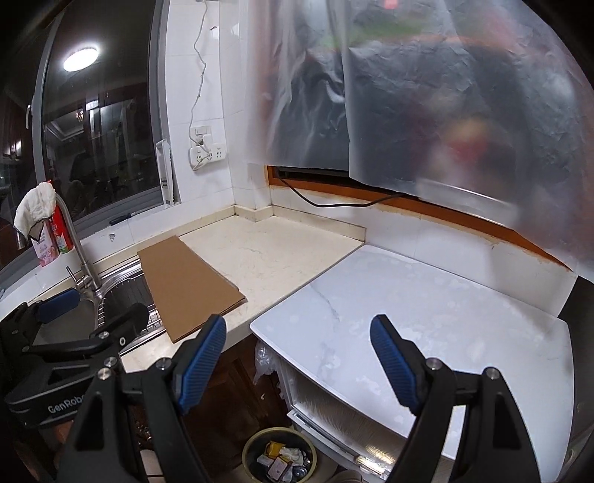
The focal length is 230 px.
The point at x=260, y=242 is how far from the camera? Roughly is fine. Reply in plain English.
=> The point at x=260, y=242 lies at roughly 65cm from the camera.
If I'm looking through this camera, how far away is the point at x=300, y=60? Roughly is fine. Reply in plain English.
=> From the viewpoint of this photo, the point at x=300, y=60 is 43cm away.
Where in the image do you see a white marble worktop, and how far from the camera (in centimetres)?
=> x=427, y=316, 35cm
